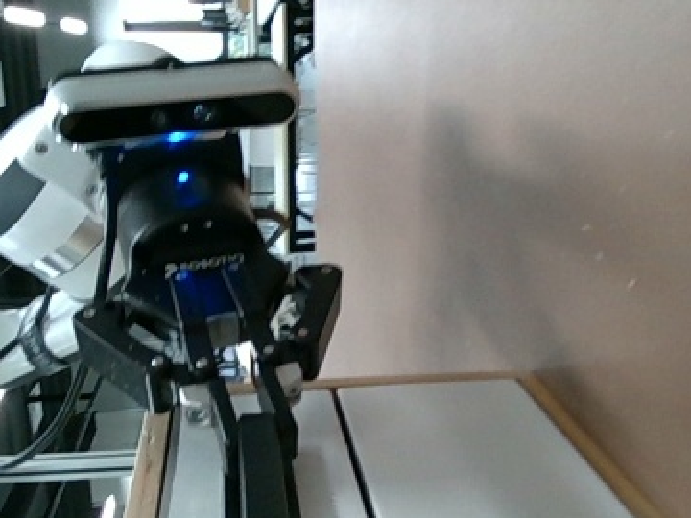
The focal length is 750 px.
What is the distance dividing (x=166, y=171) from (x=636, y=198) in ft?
0.744

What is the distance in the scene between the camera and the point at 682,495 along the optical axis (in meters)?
0.273

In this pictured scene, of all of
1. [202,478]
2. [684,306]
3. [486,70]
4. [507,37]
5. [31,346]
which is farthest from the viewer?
[31,346]

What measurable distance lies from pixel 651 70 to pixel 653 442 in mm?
146

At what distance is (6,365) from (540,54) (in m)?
0.432

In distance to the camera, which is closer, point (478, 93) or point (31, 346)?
point (478, 93)

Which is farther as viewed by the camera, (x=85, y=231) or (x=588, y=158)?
(x=85, y=231)

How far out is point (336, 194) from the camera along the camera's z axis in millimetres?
1147

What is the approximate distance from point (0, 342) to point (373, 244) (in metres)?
0.437

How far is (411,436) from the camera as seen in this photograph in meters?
0.336

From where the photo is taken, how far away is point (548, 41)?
1.249ft

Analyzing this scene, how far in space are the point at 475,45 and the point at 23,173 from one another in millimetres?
297

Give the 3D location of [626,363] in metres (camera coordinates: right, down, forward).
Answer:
(0.118, 0.044, 0.312)

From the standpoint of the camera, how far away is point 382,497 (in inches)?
11.33

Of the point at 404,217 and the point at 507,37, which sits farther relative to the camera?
the point at 404,217

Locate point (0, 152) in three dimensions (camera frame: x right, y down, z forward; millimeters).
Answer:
(-216, -67, 464)

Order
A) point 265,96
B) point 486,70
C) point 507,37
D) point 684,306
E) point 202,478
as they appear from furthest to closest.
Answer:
point 486,70 > point 507,37 > point 265,96 > point 202,478 > point 684,306

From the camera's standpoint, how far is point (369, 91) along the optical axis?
86.9cm

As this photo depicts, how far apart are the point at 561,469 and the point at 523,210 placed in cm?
15.9

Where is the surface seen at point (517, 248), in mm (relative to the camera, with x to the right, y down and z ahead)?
(100, -6, 432)

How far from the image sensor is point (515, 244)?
432 mm

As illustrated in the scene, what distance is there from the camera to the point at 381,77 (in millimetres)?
802

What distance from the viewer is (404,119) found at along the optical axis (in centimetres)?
69.7
